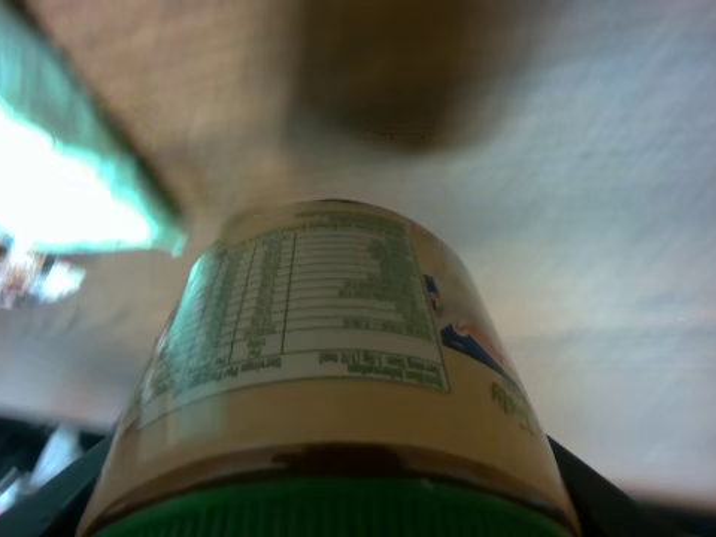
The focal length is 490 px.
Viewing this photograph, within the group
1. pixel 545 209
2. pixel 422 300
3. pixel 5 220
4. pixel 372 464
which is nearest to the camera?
pixel 372 464

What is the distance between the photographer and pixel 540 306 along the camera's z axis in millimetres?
165

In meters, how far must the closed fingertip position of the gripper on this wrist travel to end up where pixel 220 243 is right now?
0.047

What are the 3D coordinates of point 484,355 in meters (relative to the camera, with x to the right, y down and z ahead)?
(0.020, 0.014, 0.076)

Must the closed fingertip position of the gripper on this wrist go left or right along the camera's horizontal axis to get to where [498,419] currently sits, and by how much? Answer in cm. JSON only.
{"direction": "right", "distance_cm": 2.2}

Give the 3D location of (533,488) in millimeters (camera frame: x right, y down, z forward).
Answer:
(22, 28, 61)

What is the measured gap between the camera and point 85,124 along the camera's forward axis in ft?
0.446

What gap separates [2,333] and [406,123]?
39.2 centimetres

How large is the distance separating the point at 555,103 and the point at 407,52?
3.4 cm

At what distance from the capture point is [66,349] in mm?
355

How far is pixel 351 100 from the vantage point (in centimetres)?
11.9

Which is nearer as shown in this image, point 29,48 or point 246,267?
point 246,267

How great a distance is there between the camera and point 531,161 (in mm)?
120

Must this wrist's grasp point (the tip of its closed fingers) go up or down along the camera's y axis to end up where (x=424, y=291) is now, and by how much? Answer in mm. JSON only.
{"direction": "up", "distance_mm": 31}

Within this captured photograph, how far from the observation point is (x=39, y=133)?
126 millimetres

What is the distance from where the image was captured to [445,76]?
10.8 centimetres

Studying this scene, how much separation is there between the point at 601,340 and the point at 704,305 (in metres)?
0.035

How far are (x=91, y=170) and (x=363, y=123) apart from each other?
0.267 feet

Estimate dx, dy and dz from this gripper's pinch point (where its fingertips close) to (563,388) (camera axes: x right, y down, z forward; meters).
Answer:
(0.089, 0.016, 0.111)

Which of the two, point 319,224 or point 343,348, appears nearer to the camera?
point 343,348

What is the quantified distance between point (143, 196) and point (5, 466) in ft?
14.269

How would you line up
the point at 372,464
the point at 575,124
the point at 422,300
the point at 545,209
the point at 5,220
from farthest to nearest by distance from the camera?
the point at 5,220 > the point at 545,209 > the point at 575,124 > the point at 422,300 > the point at 372,464

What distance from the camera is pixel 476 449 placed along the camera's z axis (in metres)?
0.061

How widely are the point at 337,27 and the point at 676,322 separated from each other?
0.441 ft

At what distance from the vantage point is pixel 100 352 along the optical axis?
13.35 inches

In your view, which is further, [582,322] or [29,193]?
[582,322]

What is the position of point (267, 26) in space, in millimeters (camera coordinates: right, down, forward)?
(-20, -55, 108)
